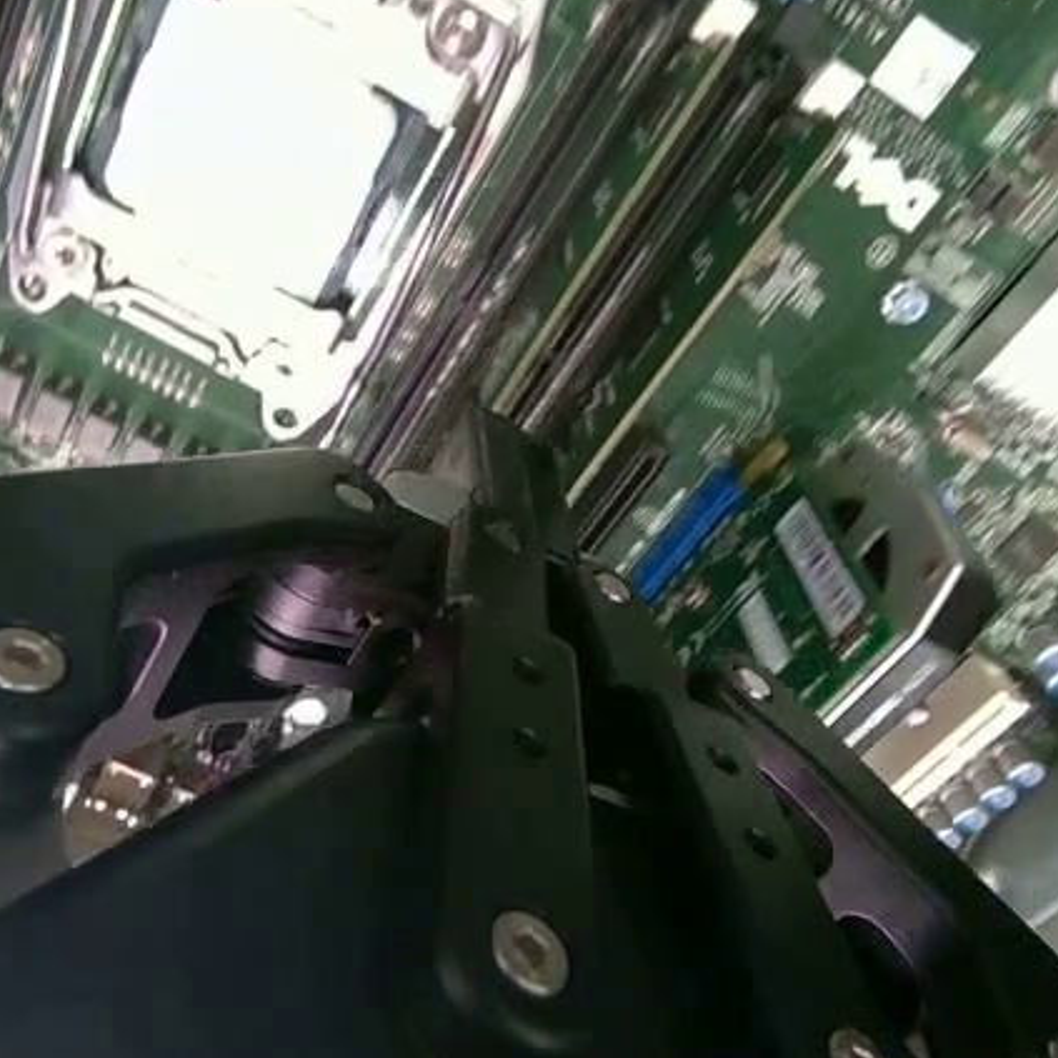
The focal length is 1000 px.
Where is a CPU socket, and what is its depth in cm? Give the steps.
Location: (273, 113)
Edge pixels: (38, 95), (462, 204)
Size in pixels = sqrt((462 - 38)^2 + (204 - 95)^2) = 438 px
True size: about 7.8 cm
Distance = focal length * true size / size in pixels = 1000 * 7.8 / 438 = 17.8 cm
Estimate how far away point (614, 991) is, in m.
0.072
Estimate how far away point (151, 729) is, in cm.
10.0
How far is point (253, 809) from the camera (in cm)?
7.4
